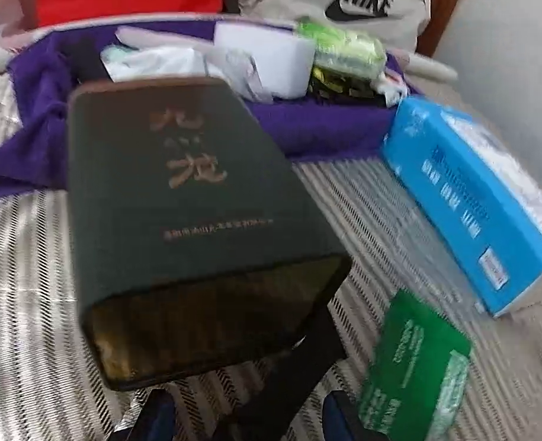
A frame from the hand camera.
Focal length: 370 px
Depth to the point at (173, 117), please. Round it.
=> Around 13 cm.
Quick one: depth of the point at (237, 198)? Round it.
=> Around 10 cm.
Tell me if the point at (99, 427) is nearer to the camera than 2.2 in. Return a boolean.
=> False
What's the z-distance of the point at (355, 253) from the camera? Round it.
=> Around 20 cm.
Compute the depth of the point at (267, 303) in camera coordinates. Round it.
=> Around 11 cm.
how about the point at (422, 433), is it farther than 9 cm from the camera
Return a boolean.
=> True
